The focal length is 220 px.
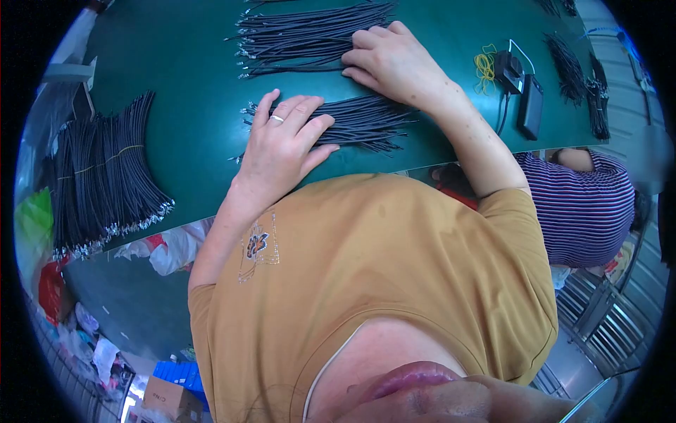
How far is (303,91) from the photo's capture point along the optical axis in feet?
0.879

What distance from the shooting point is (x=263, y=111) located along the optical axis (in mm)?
231

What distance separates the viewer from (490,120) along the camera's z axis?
1.086 ft

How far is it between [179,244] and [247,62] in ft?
1.917

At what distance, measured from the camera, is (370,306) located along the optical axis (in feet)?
0.485

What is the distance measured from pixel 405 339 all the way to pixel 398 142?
0.267 metres

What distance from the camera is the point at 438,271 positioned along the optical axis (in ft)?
0.544

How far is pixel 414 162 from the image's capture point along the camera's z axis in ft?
1.078

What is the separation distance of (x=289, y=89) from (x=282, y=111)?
0.065 meters

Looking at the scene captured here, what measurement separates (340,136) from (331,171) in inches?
2.13

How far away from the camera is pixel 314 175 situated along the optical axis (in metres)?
0.301

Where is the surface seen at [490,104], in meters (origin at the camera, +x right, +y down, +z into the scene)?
(0.284, -0.216, 0.317)

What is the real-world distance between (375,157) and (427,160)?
0.095 metres

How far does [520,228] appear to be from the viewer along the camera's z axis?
205 millimetres

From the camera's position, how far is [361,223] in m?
0.209

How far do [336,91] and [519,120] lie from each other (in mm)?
415

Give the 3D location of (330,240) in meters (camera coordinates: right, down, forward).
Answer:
(-0.015, 0.025, 0.203)

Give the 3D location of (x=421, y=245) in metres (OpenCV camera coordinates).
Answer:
(0.067, 0.028, 0.184)
